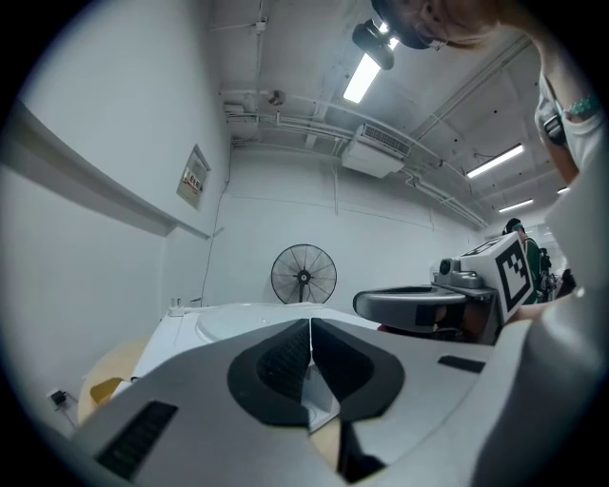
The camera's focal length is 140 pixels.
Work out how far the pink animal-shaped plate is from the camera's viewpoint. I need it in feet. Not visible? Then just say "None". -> None
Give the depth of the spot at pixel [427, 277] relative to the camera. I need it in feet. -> The spot at pixel [427, 277] sits about 7.8 ft away.
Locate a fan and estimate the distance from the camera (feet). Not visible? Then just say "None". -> [303, 276], 5.4 ft
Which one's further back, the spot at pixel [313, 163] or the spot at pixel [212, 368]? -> The spot at pixel [313, 163] lies farther out.
